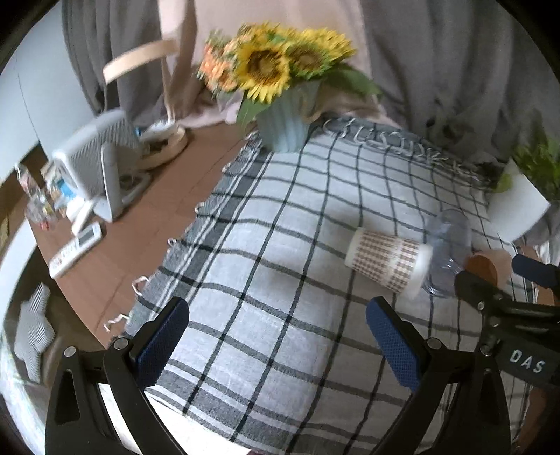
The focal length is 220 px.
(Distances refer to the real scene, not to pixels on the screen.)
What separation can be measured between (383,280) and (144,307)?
30.2 cm

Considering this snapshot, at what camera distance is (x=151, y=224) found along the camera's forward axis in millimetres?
331

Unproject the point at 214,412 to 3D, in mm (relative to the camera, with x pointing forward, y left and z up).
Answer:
(164, 67, -185)

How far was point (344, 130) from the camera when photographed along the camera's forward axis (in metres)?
0.45

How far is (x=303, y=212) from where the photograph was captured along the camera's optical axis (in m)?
0.32

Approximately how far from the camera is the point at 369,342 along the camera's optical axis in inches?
8.11

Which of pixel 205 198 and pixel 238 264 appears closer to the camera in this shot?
pixel 238 264

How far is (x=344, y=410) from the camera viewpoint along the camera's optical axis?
0.531 ft

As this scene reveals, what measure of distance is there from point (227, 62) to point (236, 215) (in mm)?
239

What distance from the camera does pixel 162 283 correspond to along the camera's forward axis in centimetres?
25.8

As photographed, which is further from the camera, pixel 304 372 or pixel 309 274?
pixel 309 274

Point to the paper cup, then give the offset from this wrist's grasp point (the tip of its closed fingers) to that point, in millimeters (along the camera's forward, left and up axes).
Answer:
(389, 259), offset (80, -121, 12)

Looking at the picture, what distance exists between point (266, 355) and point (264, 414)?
2.71 inches

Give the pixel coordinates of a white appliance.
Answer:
[94,157]

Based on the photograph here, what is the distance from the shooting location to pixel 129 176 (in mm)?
417

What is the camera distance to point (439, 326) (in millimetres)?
204

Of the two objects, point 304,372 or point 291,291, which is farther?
point 291,291

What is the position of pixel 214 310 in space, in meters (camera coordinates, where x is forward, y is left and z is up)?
(0.237, 0.074, -0.087)

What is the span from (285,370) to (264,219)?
207 millimetres
